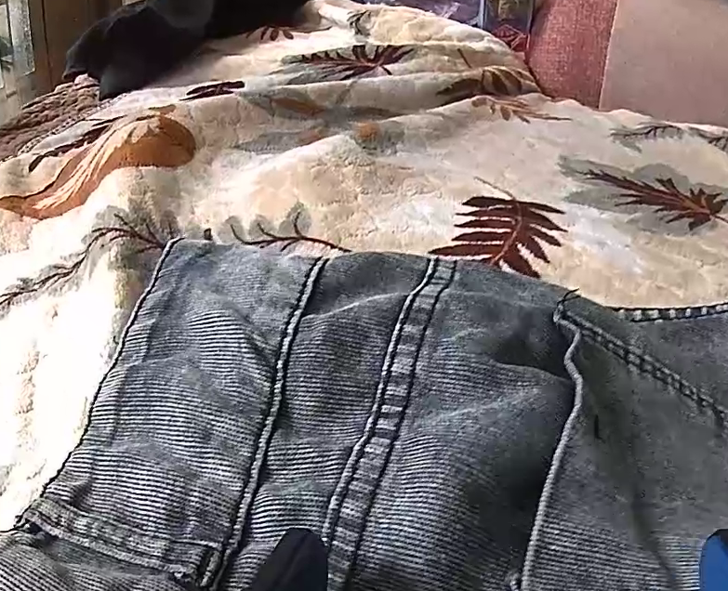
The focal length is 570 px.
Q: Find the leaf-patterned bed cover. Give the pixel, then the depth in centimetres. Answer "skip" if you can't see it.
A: (344, 154), 34 cm
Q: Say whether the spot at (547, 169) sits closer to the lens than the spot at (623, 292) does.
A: no
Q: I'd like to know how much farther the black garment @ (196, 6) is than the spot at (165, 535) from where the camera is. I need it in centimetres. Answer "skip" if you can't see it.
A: 46
